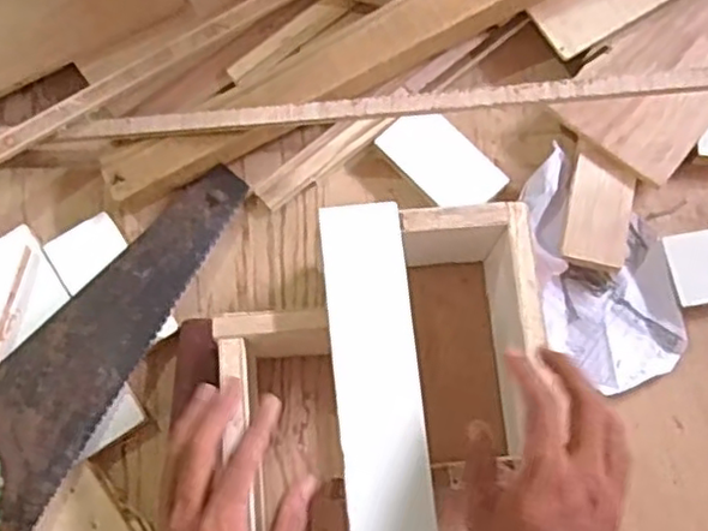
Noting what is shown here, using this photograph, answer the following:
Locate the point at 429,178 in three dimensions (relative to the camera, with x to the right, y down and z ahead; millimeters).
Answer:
(67, -78, 699)

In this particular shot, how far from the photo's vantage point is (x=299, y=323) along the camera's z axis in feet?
1.93

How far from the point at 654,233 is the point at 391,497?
0.35 m

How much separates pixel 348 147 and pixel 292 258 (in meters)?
0.12

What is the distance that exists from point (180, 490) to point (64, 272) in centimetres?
27.7

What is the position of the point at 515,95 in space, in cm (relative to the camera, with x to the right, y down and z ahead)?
(13.3, -14.0, 64.7)

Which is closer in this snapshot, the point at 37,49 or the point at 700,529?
the point at 700,529

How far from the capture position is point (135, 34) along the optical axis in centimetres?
74.6

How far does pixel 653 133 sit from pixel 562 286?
0.531 feet

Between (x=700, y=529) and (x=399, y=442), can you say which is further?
(x=700, y=529)

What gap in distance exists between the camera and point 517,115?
74.2 centimetres

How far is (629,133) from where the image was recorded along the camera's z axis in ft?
2.32

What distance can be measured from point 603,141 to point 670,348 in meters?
0.19

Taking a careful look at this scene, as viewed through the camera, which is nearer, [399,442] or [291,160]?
[399,442]

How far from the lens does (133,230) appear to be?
0.71m

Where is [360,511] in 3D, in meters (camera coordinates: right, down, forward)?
(0.004, 0.164, 0.522)

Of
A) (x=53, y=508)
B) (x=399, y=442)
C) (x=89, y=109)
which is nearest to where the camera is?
(x=399, y=442)

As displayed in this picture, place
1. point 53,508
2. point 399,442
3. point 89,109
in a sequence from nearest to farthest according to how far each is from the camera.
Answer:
point 399,442 → point 53,508 → point 89,109

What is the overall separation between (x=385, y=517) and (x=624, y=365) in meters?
0.26

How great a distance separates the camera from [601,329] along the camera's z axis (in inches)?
26.71

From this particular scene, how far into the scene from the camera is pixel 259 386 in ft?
2.15

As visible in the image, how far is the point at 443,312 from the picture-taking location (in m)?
0.70

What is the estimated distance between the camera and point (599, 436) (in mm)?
485
